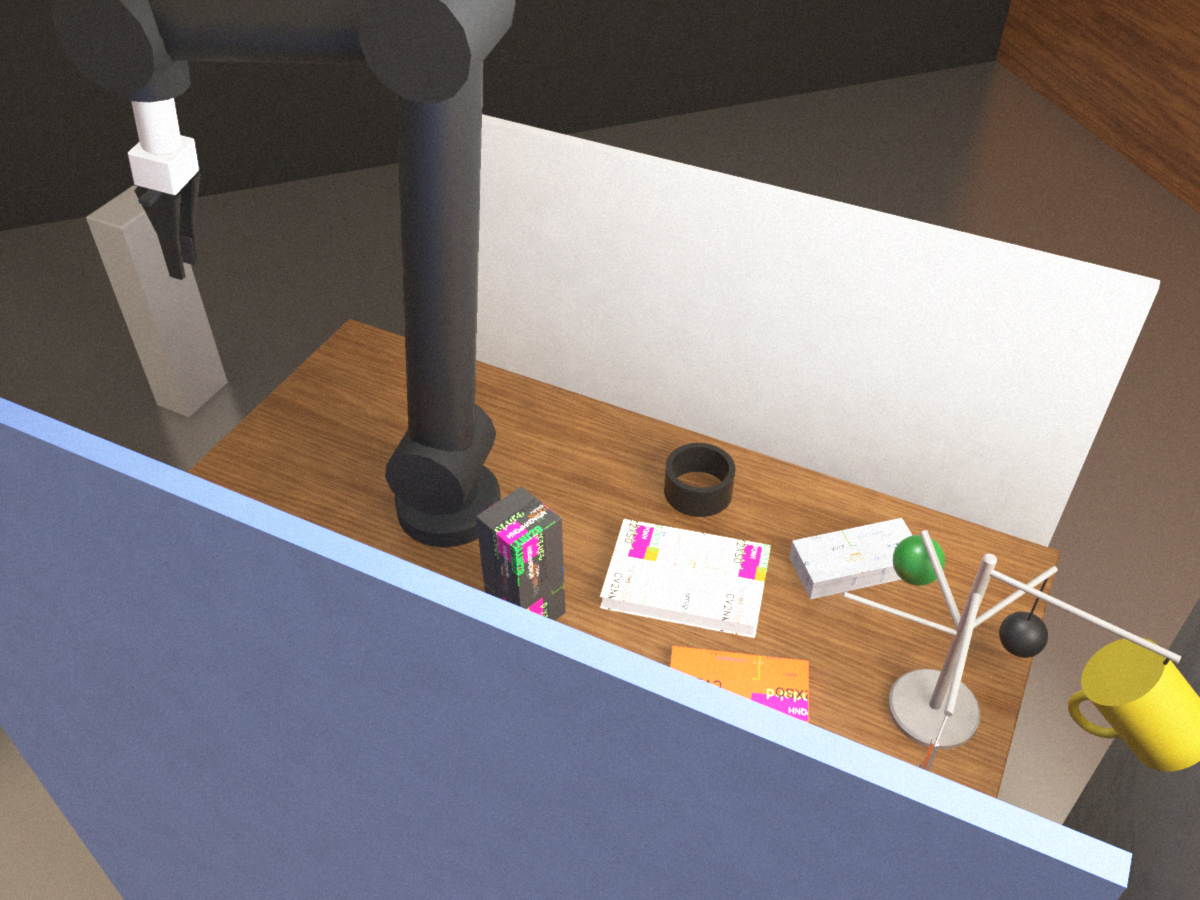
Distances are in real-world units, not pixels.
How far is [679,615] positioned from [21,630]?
715 millimetres

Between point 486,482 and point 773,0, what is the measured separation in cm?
294.6

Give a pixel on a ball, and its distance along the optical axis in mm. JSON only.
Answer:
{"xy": [915, 561], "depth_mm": 1211}

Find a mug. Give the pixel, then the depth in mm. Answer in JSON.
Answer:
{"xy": [1141, 705], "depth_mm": 992}

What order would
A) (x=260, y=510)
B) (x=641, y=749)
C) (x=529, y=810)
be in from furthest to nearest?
1. (x=529, y=810)
2. (x=260, y=510)
3. (x=641, y=749)

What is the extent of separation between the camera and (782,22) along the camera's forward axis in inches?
153.70

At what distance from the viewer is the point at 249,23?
1017mm

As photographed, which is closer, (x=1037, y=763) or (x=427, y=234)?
(x=427, y=234)

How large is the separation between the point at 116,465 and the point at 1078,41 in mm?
3962

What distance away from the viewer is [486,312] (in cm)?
205.1

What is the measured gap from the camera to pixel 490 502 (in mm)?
1451

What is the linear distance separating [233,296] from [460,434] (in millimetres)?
2147

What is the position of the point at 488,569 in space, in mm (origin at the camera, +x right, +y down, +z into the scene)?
(-130, 140, 1296)

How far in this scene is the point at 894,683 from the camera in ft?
4.192

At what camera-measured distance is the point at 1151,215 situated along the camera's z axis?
3538mm

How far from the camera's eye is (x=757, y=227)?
166.4 centimetres

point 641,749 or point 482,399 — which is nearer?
point 641,749

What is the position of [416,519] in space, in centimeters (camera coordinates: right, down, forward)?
(-23.7, 9.0, 143.0)

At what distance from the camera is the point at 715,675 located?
50.64 inches
